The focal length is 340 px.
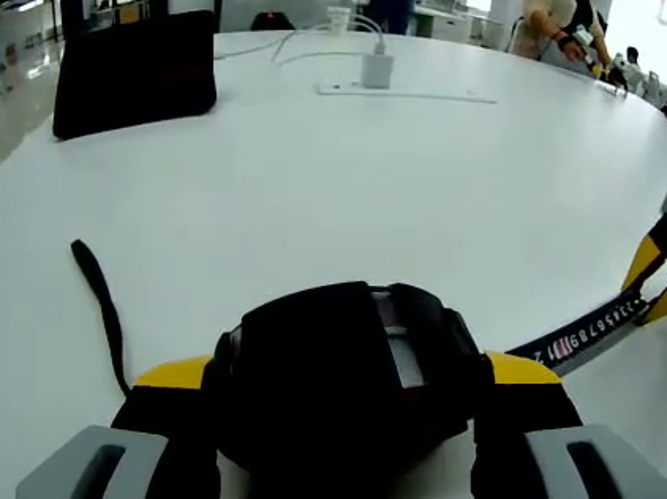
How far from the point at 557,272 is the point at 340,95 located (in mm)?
366

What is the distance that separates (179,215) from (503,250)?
24.8cm

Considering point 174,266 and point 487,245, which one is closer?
point 174,266

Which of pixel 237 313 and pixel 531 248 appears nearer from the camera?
pixel 237 313

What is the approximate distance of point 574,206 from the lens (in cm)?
27.6

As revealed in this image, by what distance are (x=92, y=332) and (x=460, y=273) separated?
235 mm

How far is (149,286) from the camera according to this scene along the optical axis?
0.189 metres

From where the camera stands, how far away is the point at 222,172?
0.282 m

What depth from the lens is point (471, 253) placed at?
0.740ft

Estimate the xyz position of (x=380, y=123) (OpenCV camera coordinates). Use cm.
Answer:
(5.4, -14.8, 37.3)

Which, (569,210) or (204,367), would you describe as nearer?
(204,367)

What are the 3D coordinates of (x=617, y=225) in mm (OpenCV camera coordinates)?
(295, -15, 257)

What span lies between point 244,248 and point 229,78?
1.331ft

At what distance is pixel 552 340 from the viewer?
15.5cm

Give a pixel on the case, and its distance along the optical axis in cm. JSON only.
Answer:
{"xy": [342, 390], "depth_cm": 7.1}

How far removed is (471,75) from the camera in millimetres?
622

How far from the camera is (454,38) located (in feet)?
9.326

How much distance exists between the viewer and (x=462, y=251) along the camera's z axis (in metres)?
0.227
